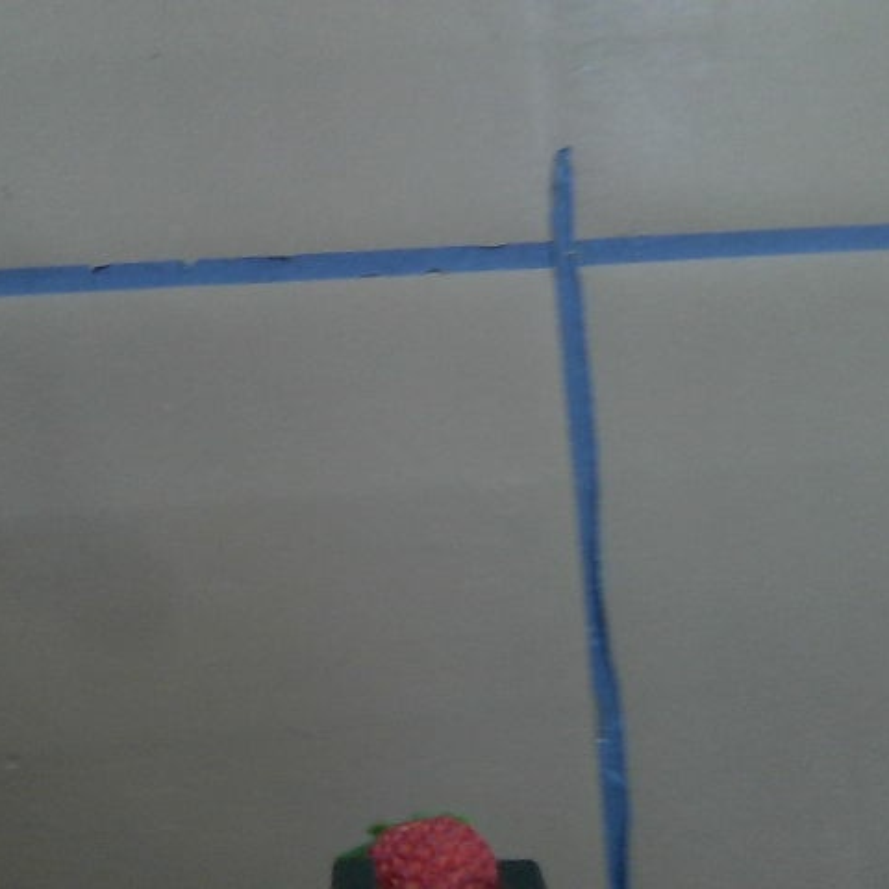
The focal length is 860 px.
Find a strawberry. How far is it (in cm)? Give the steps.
Position in the image: (423, 852)
Opposite edges: (369, 851), (491, 851)
Size in pixels = 491 - 369 = 122 px
Physical size ≈ 2.3 cm
Distance from the camera = focal length · physical size / size in pixels = 860 · 2.3 / 122 = 16.2 cm
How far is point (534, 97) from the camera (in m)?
0.362
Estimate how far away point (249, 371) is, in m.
0.349
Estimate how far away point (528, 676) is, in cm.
34.6
